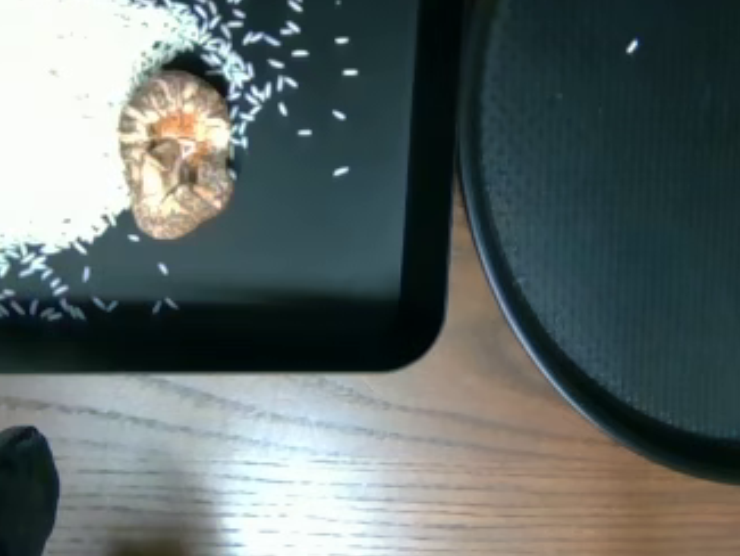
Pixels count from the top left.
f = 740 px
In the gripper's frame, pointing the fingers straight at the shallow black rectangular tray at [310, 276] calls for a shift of 4.1 cm to the left and 10.0 cm down.
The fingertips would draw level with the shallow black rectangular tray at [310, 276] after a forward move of 20.5 cm.
